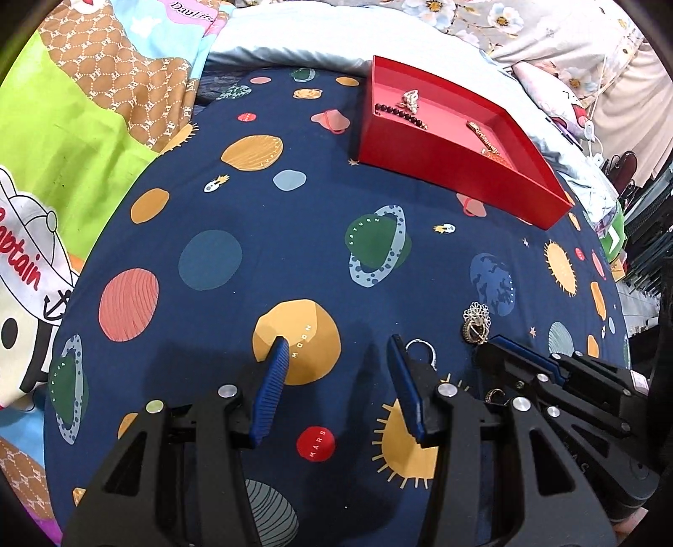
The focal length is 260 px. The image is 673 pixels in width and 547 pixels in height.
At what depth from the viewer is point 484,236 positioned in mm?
197

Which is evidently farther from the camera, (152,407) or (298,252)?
(298,252)

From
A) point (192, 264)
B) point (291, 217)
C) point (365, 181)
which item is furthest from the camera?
point (365, 181)

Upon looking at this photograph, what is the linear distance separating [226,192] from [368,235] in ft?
0.348

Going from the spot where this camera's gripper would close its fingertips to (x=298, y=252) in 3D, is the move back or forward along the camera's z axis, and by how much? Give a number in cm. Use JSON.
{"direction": "forward", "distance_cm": 2.5}

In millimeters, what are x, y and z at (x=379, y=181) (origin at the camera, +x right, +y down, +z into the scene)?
(35, -76, 201)

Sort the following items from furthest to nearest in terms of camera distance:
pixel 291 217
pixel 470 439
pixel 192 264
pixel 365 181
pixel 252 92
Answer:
pixel 252 92
pixel 365 181
pixel 291 217
pixel 192 264
pixel 470 439

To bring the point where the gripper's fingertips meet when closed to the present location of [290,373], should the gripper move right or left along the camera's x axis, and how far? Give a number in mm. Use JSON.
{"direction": "left", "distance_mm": 23}

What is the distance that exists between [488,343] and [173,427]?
6.26 inches

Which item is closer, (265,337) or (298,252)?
(265,337)

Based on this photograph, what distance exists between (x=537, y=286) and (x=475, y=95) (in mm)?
322

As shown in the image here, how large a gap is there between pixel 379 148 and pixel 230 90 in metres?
0.230

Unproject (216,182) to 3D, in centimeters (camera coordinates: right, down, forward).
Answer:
(-9.0, -6.8, 17.0)

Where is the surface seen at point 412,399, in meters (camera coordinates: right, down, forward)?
(0.025, 0.041, 0.075)

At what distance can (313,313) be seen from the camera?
140 mm

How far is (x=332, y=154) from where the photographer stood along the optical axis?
0.207 m

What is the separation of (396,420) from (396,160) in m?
0.191

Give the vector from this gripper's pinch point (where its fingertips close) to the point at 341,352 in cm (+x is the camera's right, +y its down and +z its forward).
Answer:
(0.3, 0.7, 0.2)

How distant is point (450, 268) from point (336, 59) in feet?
1.159

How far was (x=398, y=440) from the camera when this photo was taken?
11.5cm

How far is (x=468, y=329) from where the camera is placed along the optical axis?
6.06 inches

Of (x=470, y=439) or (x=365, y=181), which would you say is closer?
(x=470, y=439)

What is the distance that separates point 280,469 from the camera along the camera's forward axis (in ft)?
0.321

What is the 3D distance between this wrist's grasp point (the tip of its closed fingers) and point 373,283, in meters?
0.045

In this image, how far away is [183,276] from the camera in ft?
0.440

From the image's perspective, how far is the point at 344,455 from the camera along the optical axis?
107 mm

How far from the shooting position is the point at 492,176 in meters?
0.190
